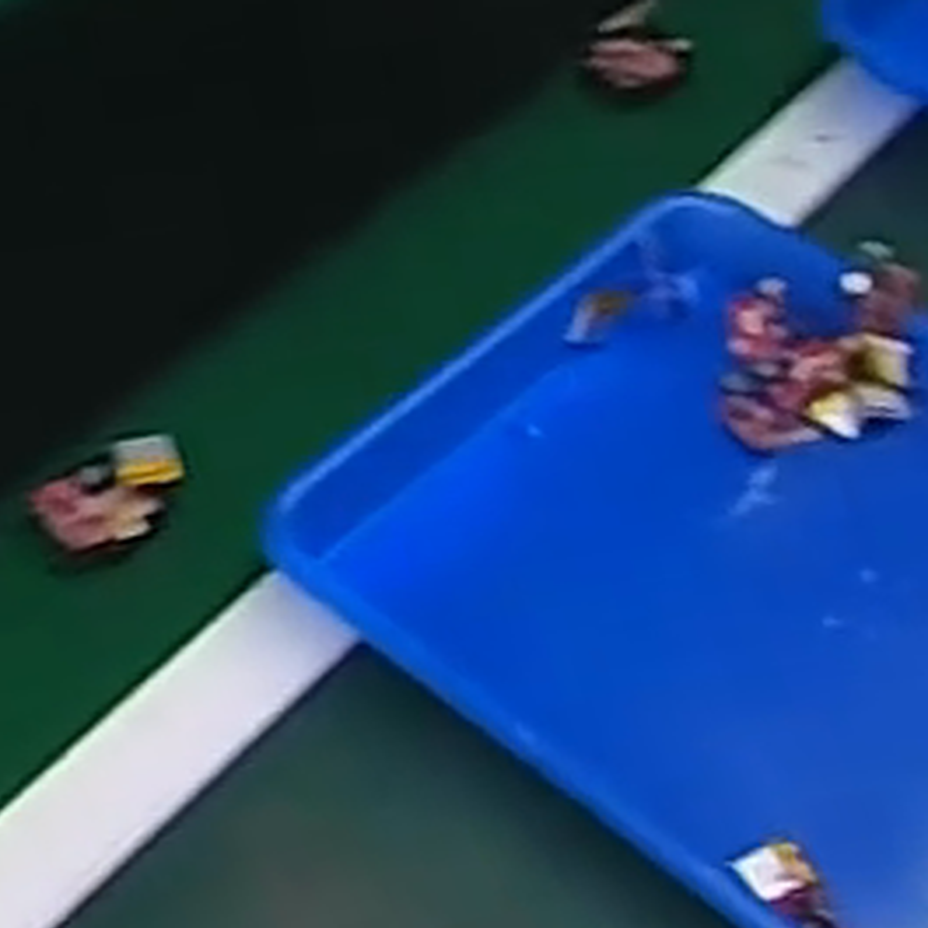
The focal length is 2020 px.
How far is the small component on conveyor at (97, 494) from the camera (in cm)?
69.9
